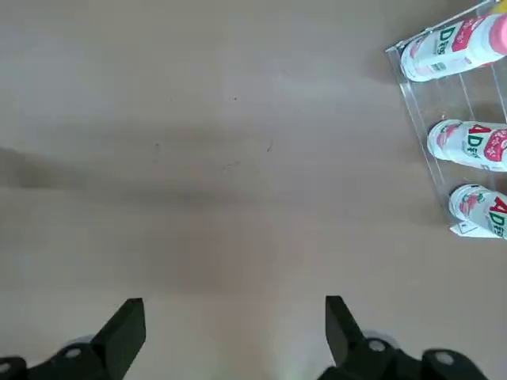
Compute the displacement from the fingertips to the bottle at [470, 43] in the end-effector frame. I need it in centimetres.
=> 24.6 right, 19.5 up and 20.4 forward
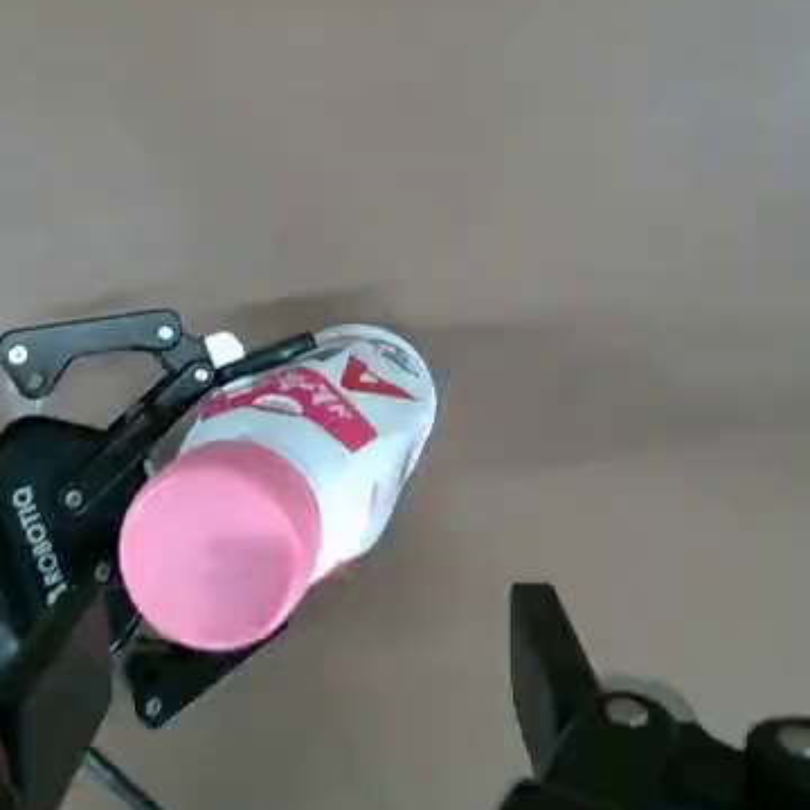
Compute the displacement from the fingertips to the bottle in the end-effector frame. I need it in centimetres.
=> 0.7 left, 1.6 up and 1.7 forward
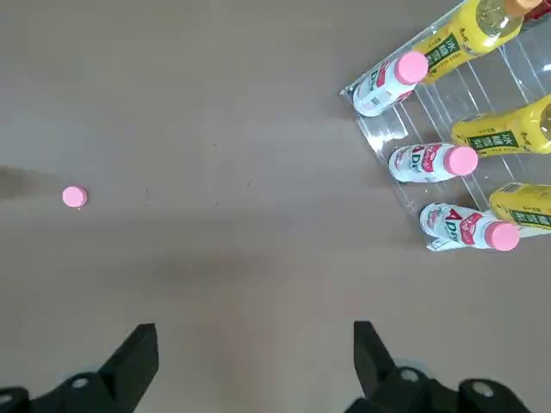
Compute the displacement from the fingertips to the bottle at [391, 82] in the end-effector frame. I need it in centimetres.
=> 16.3 right, 19.0 up and 32.0 forward
